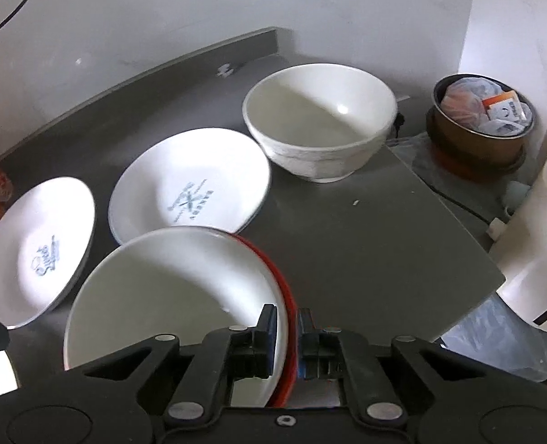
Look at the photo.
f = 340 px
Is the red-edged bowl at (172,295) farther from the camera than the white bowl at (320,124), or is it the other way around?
the white bowl
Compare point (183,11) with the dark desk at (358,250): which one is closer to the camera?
the dark desk at (358,250)
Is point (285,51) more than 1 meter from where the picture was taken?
nope
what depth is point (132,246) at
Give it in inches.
8.0 inches
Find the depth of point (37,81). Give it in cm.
39.1 centimeters
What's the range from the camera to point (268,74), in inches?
19.6 inches
